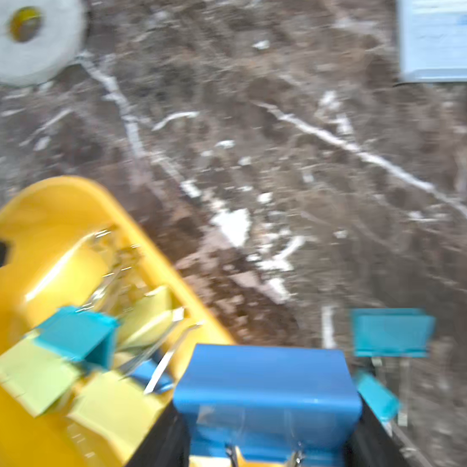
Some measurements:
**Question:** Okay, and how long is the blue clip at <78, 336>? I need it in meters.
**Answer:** 0.054 meters

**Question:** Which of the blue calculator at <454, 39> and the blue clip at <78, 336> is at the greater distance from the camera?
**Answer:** the blue calculator

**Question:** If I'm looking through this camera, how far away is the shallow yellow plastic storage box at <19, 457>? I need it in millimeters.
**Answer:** 188 millimeters

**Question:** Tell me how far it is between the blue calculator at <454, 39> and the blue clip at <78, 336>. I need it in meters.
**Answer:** 0.368 meters

